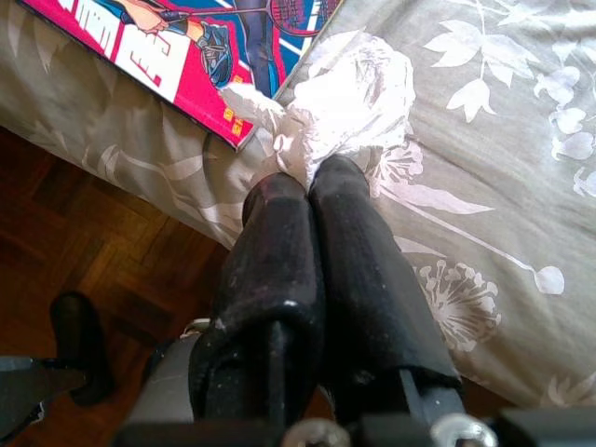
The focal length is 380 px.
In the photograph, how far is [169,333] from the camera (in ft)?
2.189

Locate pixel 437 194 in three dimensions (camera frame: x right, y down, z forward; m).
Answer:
(0.097, -0.016, 0.254)

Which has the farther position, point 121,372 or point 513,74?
point 121,372

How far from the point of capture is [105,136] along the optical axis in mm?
255

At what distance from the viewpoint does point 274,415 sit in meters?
0.062

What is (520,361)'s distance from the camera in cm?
28.1

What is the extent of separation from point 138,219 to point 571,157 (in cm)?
63.0

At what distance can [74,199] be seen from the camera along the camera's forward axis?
2.177 feet

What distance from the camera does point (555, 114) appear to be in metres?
0.257

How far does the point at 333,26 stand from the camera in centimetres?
24.2

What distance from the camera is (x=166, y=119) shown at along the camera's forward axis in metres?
0.239

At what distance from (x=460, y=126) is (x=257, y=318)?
0.233 meters

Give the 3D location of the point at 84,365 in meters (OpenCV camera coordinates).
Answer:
(-0.363, 0.253, 0.635)

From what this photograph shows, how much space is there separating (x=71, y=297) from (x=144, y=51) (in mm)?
576

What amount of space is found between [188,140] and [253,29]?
8.0cm

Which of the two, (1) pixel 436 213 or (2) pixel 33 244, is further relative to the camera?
(2) pixel 33 244

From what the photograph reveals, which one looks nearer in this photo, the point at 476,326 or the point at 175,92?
the point at 175,92

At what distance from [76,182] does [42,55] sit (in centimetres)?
48.3

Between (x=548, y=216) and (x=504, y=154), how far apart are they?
0.179 feet

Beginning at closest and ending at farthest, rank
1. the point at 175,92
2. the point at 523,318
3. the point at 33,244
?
the point at 175,92, the point at 523,318, the point at 33,244

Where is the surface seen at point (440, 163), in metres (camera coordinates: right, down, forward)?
(0.099, -0.037, 0.253)

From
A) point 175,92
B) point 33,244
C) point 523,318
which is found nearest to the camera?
point 175,92

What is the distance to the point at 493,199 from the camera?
0.256 meters
